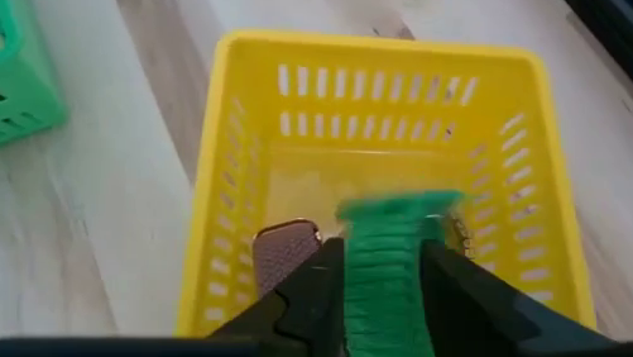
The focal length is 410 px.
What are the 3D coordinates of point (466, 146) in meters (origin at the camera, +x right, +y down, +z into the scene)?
(0.066, -0.014, 0.176)

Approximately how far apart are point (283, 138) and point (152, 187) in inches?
2.37

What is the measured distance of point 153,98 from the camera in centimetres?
19.8

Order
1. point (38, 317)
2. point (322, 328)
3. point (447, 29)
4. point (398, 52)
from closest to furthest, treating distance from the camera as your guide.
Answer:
1. point (322, 328)
2. point (398, 52)
3. point (38, 317)
4. point (447, 29)

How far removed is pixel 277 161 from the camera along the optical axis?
0.604 feet

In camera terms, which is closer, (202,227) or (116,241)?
(202,227)

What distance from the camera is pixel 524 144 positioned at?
0.459 ft

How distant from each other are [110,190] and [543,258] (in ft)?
0.559

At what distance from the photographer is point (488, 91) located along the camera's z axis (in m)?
0.152

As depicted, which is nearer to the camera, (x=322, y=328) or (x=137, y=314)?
(x=322, y=328)

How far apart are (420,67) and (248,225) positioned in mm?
85

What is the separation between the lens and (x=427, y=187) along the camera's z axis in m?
0.180

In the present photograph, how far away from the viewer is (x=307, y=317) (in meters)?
0.065

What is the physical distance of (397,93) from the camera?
159mm

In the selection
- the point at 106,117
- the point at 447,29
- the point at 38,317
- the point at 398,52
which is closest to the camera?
the point at 398,52

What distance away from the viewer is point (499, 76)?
0.145m

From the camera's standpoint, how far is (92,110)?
194 millimetres

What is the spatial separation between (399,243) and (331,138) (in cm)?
7.8

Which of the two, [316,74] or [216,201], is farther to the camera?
[316,74]

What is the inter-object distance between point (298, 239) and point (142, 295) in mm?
73

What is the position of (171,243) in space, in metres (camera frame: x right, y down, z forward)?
(-0.059, 0.027, 0.172)

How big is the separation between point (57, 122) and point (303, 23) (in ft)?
0.408

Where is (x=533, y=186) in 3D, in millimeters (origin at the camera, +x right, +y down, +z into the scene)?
(75, 3, 136)
